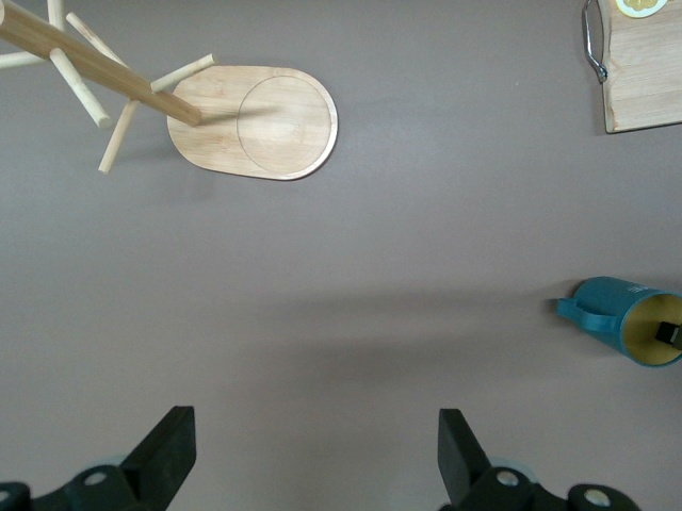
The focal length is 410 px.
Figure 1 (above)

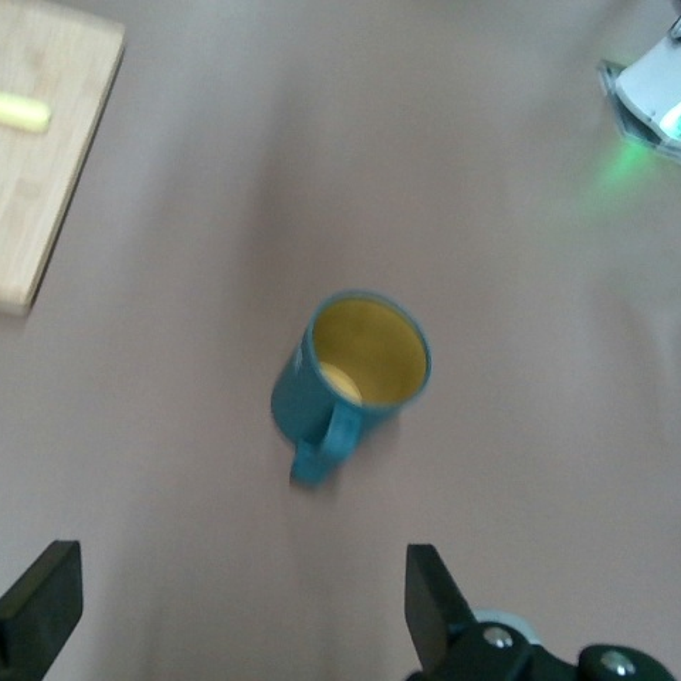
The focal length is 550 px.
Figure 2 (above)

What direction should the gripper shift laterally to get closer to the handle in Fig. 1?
right

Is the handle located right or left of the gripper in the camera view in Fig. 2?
left

